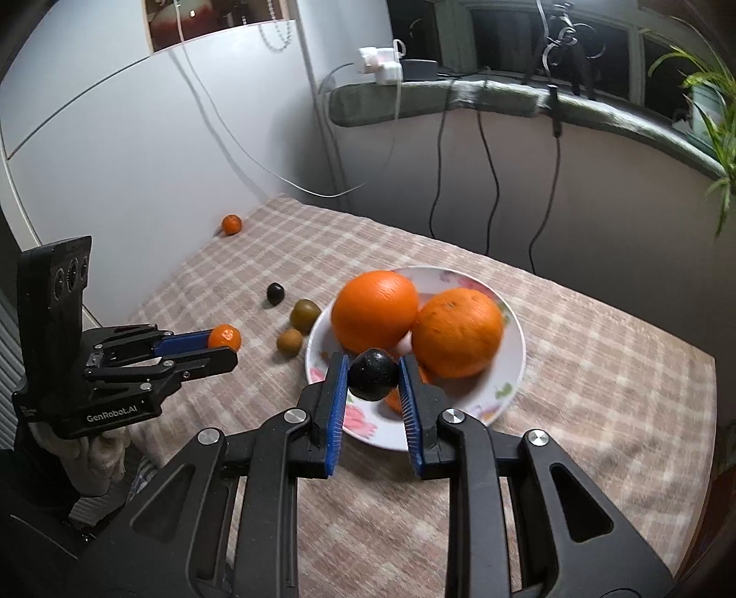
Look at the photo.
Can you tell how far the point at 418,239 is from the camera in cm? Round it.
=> 37 centimeters
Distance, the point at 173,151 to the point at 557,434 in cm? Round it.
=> 63 centimeters
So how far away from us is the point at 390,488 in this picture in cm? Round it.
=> 17 centimeters
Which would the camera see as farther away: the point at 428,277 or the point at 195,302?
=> The point at 195,302
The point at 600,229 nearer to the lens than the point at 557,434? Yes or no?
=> No
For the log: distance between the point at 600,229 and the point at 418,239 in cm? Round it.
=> 27 centimeters
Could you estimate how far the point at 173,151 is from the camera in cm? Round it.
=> 36 centimeters
